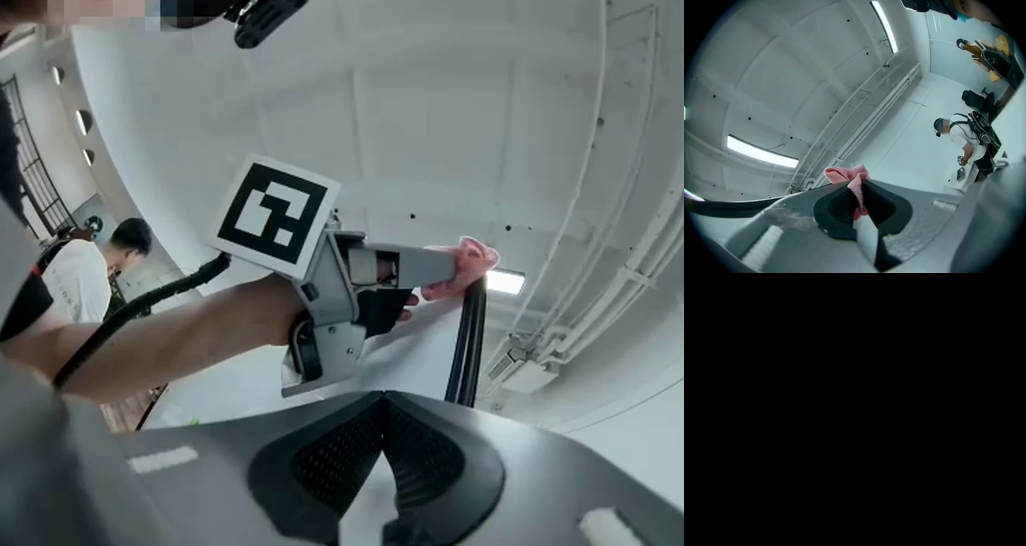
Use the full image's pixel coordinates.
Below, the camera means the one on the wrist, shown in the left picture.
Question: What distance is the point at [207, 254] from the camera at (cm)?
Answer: Close to 384.7 cm.

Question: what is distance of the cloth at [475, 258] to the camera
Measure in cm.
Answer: Maybe 18.1 cm.

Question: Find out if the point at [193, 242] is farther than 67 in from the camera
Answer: Yep

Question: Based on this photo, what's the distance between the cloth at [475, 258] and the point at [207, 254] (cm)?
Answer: Close to 458.0 cm.

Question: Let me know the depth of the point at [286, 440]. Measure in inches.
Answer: Maybe 3.1 in.

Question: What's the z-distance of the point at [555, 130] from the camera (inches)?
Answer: The depth is 41.5 in.

